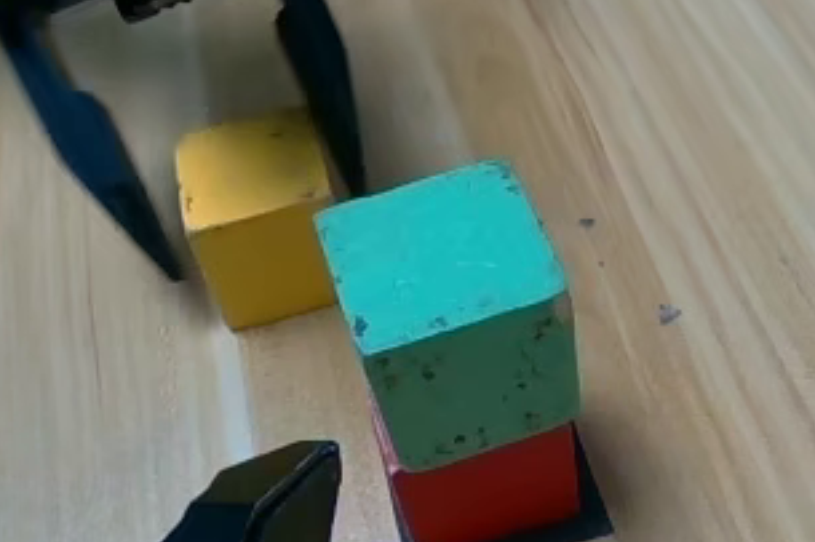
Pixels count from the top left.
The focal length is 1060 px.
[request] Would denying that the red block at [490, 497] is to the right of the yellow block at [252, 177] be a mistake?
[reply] Yes
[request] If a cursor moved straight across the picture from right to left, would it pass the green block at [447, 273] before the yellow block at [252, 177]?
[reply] Yes
